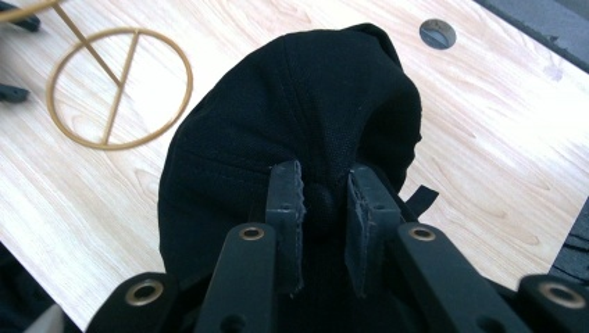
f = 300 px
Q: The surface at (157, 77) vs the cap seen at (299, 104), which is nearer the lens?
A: The cap seen at (299, 104)
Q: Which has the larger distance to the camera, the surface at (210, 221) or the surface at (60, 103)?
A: The surface at (60, 103)
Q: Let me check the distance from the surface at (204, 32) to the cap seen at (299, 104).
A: Approximately 319 millimeters
